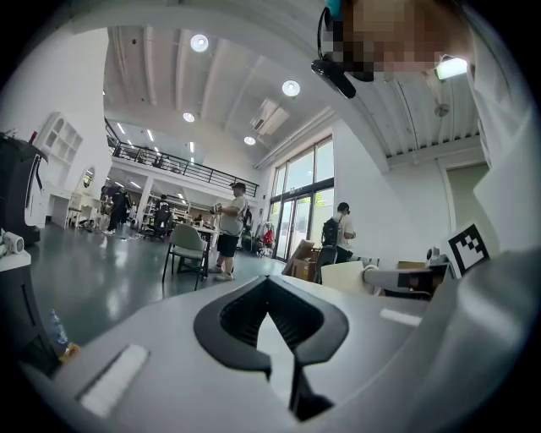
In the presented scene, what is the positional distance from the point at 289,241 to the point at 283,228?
68.7 cm

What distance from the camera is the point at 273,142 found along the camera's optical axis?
237.47 inches

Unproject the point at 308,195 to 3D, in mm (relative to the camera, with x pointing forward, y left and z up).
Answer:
(4203, -1382, 637)

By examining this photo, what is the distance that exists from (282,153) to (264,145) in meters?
1.432

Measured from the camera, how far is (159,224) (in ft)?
10.598

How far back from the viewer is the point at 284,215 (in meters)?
5.226

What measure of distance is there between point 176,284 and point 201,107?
22.933ft

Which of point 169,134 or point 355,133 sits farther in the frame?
point 169,134

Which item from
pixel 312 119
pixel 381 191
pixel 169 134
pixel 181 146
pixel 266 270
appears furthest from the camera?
pixel 181 146

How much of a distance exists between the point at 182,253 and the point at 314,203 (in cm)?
376.1

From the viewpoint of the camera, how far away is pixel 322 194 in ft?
12.445

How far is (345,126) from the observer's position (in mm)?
3023

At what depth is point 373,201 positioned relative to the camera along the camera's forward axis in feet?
7.126

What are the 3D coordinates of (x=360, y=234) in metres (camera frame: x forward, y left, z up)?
(2.272, -1.890, -0.415)

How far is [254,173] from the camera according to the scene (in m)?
7.299

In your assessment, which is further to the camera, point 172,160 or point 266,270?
point 172,160

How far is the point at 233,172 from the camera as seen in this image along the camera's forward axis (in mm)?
6659

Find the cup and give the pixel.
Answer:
[342, 277]
